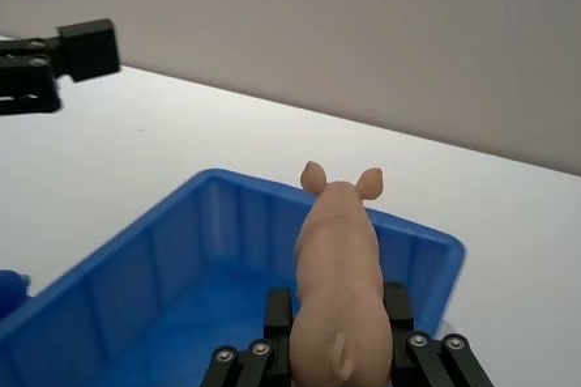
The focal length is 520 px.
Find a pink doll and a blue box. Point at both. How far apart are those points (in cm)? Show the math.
Pink doll: pixel (336, 251), depth ≈ 15.6 cm
Blue box: pixel (103, 290), depth ≈ 27.5 cm
Offset across the image ≈ 12.8 cm
Depth offset = 27.5 - 15.6 = 11.9 cm
Distance = sqrt(offset across the image^2 + depth offset^2) = sqrt(12.8^2 + 11.9^2) = 17.5 cm
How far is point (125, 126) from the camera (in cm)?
55.2
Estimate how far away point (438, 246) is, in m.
0.29
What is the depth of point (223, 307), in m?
0.34
